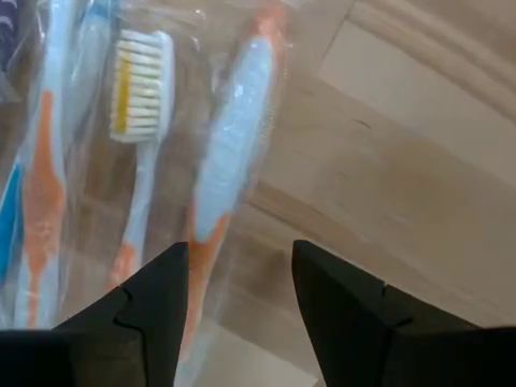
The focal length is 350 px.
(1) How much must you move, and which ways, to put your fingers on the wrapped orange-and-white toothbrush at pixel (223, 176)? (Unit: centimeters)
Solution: 0.7cm to the left; 2.3cm up; 0.6cm forward
